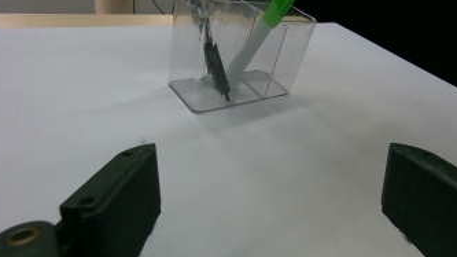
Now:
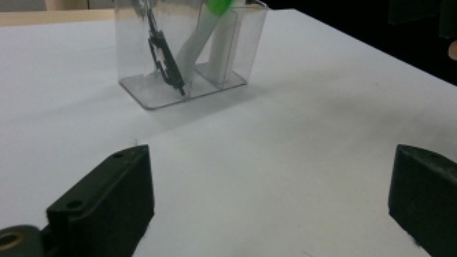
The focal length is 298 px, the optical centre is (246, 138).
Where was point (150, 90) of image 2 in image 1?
[198, 93]
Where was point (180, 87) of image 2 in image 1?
[226, 93]
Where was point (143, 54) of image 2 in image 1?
[196, 59]
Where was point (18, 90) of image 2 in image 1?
[80, 85]
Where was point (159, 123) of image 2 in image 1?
[205, 125]
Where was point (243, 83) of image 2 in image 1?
[285, 93]
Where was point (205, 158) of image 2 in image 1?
[247, 163]
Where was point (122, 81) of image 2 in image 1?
[172, 84]
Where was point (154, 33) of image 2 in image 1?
[208, 41]
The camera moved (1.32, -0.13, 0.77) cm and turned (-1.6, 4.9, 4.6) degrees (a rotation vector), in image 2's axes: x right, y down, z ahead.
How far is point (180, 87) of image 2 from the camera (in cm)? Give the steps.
Same point in image 1: (226, 93)
Lens distortion: small
With the camera's turn undone = (226, 93) rotated by (1.6, -4.9, -4.6) degrees = (196, 87)
Disparity in x = 196 - 180 = 16 px
Pixels from centre = 196 - 246 = -50 px
Depth = (focal length · move right - pixels from centre · move ahead) / disparity = (298 · 1.32 - (-50) · 0.77) / 16 = (393.36 - (-38.5)) / 16 = 431.86 / 16 = 27.0 cm
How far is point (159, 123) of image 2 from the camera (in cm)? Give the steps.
Same point in image 1: (205, 125)
Lens distortion: small
With the camera's turn undone = (205, 125) rotated by (1.6, -4.9, -4.6) degrees = (177, 121)
Disparity in x = 177 - 159 = 18 px
Pixels from centre = 177 - 246 = -69 px
Depth = (focal length · move right - pixels from centre · move ahead) / disparity = (298 · 1.32 - (-69) · 0.77) / 18 = (393.36 - (-53.13)) / 18 = 446.49 / 18 = 24.8 cm
